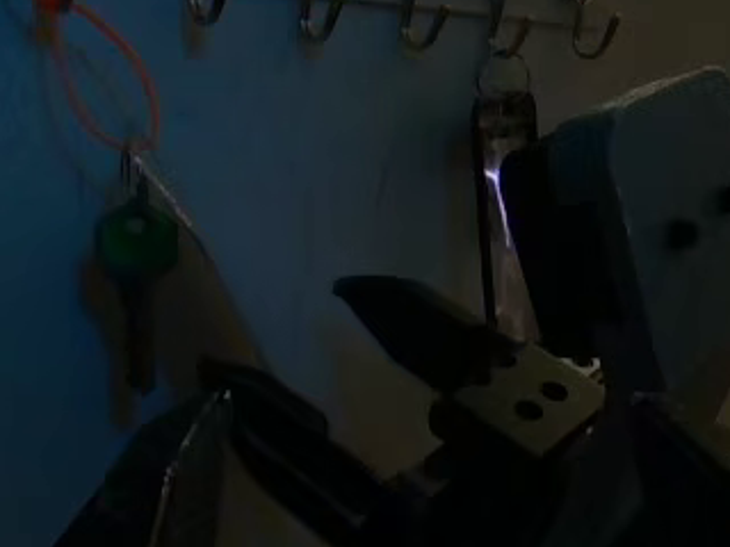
Estimate the camera's range to point 573,183. Reply in plain English.
Answer: About 15.7 centimeters from the camera.
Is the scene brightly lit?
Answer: No, the scene is dimly lit.
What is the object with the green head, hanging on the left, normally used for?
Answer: Opening a lock
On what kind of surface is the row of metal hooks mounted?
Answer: A plain wall or upright panel
If you stretched a string from the green key at 131,258 straight to point 653,128, how long would it be? Reply in plain English.
Answer: They're about 13.6 centimeters apart.
What is the distance between the camera and the green key at 131,258? Reply in plain English.
Answer: Depth: 23.9 centimeters.
